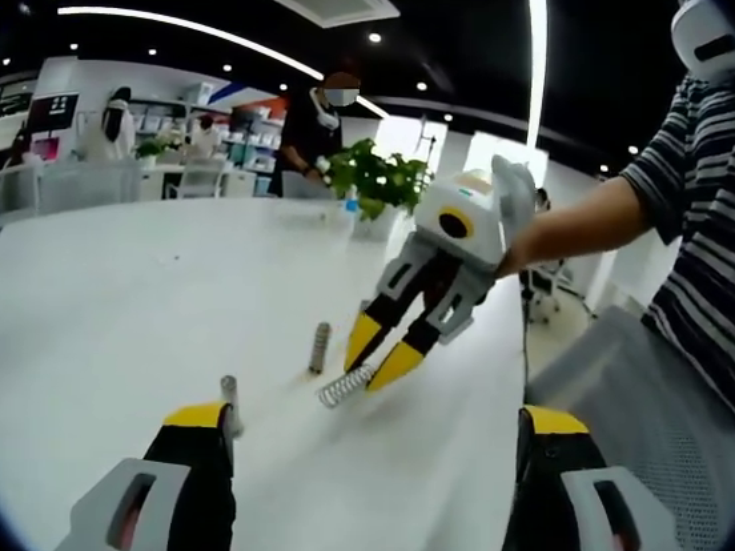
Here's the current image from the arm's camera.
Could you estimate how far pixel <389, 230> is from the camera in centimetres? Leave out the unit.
94.7
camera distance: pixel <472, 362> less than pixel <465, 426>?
no
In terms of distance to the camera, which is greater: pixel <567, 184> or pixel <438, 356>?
pixel <567, 184>
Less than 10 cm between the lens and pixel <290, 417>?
no
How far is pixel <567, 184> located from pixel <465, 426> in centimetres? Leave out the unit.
517.0
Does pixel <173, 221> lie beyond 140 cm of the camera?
no
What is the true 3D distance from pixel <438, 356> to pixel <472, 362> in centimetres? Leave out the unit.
5.1
